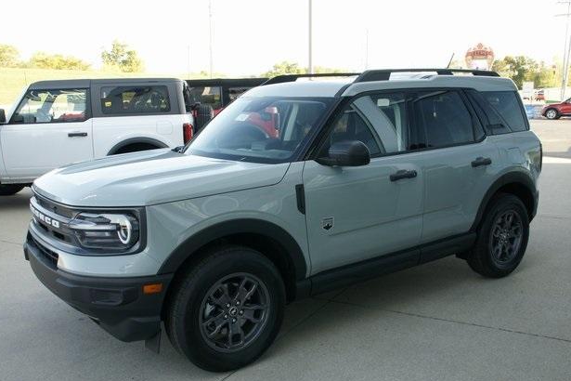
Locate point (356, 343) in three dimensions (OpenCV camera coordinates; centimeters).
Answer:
(49, 105, 387)

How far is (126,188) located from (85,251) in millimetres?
414

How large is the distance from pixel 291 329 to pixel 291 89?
6.00 ft

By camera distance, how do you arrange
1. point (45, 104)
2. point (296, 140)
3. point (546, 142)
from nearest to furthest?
point (296, 140) < point (45, 104) < point (546, 142)

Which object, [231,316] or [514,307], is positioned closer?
[231,316]

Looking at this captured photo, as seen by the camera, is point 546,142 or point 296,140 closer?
point 296,140

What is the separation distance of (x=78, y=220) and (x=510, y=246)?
3845 millimetres

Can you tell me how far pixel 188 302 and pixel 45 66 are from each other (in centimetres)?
8496

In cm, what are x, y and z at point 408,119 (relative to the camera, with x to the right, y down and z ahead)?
(95, -55, 434)

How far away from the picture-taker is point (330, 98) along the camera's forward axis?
4.00 metres

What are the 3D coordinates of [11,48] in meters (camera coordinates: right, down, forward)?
(-38.39, -19.85, 79.36)

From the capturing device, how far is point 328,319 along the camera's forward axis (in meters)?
4.32

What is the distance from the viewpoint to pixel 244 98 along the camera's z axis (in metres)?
4.74

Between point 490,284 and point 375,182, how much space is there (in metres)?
1.83

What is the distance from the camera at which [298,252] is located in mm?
3629

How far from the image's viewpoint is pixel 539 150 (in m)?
5.36

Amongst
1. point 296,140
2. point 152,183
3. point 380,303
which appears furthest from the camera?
point 380,303

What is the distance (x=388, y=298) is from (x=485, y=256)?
3.17 feet

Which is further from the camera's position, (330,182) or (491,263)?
(491,263)

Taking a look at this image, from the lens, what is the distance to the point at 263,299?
358 cm

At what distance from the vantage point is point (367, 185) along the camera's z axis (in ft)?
12.8

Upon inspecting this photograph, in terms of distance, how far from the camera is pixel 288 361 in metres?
3.62

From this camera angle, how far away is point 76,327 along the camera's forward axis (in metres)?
4.20
